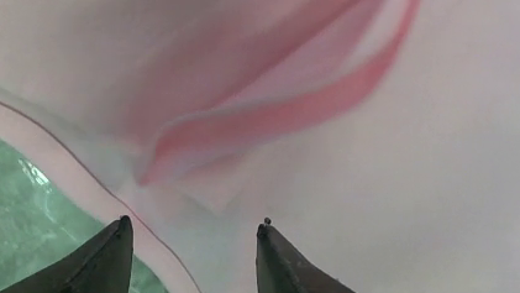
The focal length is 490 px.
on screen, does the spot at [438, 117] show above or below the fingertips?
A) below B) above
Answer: B)
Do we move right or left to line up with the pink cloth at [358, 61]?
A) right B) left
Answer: A)
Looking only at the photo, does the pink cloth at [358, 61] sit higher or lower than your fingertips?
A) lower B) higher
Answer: B)
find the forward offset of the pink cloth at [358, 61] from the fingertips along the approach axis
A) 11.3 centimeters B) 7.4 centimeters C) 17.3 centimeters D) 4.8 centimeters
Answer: B)
